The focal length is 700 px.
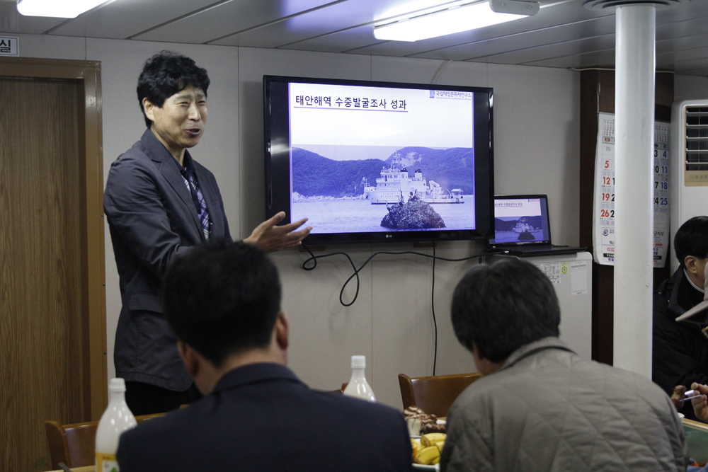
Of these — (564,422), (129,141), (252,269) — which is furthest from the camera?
(129,141)

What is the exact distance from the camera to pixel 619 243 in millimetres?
3074

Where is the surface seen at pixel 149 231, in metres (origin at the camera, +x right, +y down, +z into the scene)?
(-0.58, -0.01, 1.98)

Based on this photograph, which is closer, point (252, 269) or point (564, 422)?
point (252, 269)

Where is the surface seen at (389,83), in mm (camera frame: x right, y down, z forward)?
(205, -895, 4121)

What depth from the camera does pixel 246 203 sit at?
401 centimetres

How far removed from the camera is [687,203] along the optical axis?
4.66 meters

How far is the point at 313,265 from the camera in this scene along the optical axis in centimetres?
416

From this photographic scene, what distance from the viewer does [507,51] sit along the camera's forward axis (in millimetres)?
4168

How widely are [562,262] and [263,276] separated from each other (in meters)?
3.71

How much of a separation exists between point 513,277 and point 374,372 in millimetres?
3071

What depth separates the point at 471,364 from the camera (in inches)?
181

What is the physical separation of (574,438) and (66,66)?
3240 millimetres

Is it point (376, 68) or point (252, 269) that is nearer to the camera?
point (252, 269)

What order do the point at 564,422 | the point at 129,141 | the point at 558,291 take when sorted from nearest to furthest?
the point at 564,422 < the point at 129,141 < the point at 558,291

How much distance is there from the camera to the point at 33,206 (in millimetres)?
3729

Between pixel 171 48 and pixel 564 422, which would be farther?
pixel 171 48

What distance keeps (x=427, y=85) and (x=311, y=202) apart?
1010 mm

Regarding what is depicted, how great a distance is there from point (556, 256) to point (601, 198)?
60 centimetres

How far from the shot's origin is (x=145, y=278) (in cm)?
208

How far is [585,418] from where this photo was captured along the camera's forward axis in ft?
4.02

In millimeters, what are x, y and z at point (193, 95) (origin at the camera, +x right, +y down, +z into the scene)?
(-519, -454, 2279)

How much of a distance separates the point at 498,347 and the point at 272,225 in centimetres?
91
